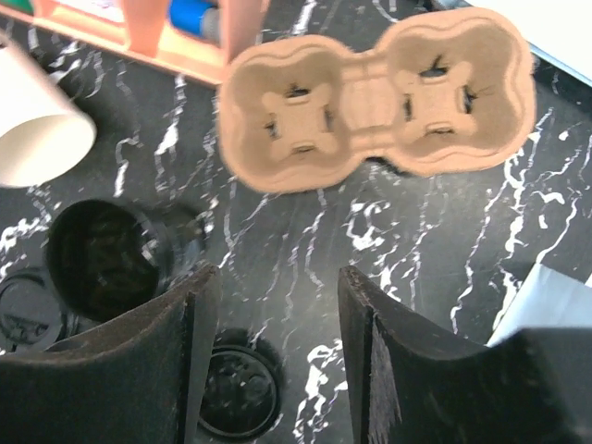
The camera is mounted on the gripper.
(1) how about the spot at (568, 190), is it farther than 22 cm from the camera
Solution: yep
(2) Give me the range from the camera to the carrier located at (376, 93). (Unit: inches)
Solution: 10.8
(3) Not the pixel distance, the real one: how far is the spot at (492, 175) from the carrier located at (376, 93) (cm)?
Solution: 12.1
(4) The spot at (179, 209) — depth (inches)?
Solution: 14.0
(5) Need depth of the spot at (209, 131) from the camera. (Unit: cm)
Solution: 34.9
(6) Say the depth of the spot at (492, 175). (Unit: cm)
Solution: 31.8
